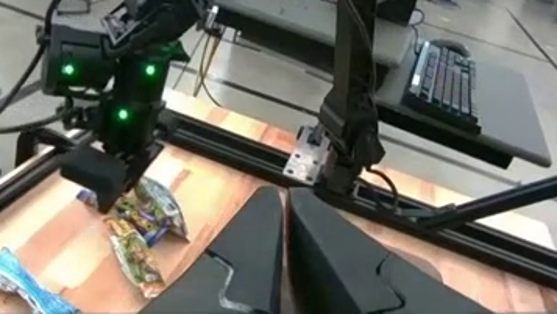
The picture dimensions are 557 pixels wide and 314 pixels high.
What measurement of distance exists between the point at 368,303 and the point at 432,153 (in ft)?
9.973

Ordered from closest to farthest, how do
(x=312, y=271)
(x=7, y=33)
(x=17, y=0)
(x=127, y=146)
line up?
(x=312, y=271) < (x=127, y=146) < (x=7, y=33) < (x=17, y=0)

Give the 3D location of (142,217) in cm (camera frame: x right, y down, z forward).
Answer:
(-16.6, 7.4, 61.0)

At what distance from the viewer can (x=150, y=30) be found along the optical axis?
1.645 feet

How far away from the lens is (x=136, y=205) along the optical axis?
0.625 metres

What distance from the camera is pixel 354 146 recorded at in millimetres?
738

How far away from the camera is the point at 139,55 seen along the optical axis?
511 mm

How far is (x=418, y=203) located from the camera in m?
0.809

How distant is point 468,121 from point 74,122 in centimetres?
73.1

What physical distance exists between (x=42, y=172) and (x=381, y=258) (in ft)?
2.134

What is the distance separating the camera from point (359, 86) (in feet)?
2.270

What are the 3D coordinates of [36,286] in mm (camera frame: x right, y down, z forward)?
(-231, 124, 472)

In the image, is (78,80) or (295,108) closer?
(78,80)

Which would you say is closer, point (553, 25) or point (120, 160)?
point (120, 160)

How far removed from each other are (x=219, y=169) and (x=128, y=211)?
195 millimetres

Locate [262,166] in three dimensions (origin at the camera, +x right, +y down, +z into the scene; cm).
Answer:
(-2.6, 1.3, 79.0)

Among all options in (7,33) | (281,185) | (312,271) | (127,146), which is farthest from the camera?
(7,33)

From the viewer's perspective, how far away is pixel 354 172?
2.506 ft

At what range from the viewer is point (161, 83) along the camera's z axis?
1.762ft

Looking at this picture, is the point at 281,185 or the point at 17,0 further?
the point at 17,0

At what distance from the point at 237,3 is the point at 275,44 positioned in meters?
0.119

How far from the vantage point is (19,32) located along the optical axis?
2896 millimetres

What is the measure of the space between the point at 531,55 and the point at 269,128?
486.0 centimetres
